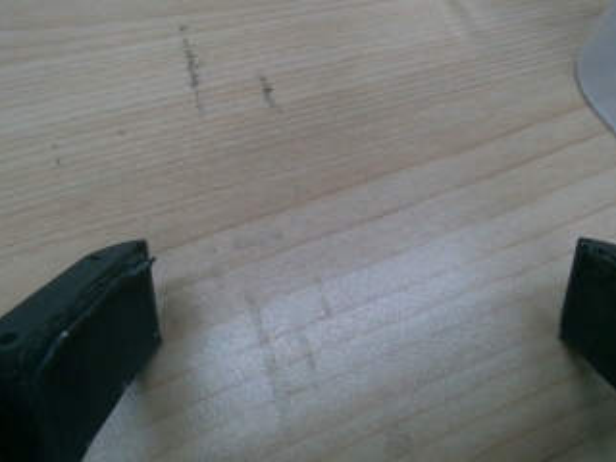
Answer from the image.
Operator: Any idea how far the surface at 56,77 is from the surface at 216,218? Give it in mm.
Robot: Approximately 76 mm.
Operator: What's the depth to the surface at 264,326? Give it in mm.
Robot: About 98 mm from the camera.
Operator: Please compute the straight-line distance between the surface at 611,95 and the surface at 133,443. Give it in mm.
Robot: Estimated: 162 mm.
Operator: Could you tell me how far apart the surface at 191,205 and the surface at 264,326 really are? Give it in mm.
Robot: The distance is about 39 mm.
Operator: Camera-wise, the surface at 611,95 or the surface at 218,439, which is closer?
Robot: The surface at 218,439 is the nearer one.
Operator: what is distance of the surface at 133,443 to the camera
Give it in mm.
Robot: Close to 87 mm.
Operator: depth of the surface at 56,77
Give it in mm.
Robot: It's roughly 133 mm from the lens.
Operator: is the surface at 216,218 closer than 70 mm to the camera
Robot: No.
